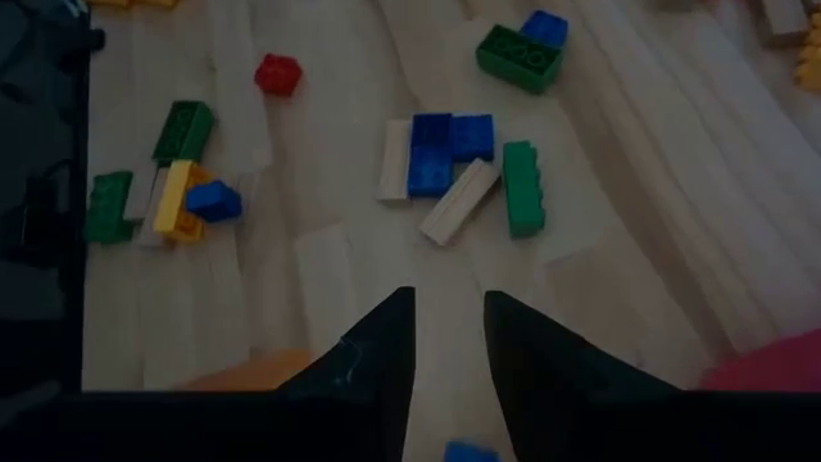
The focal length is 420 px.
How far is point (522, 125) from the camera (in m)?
0.344
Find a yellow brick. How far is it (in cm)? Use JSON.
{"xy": [177, 223], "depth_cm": 33.9}
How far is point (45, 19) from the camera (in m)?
0.504
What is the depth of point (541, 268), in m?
0.303
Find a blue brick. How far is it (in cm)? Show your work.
Pixel: (545, 26)
Opposite edges: (528, 20), (566, 37)
Size in the image = √((566 - 528)² + (37 - 20)²) = 42 px
Actual size ≈ 3.5 cm
Depth = focal length · actual size / size in the image = 420 · 3.5 / 42 = 35.0 cm
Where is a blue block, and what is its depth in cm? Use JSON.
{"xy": [212, 199], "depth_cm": 33.9}
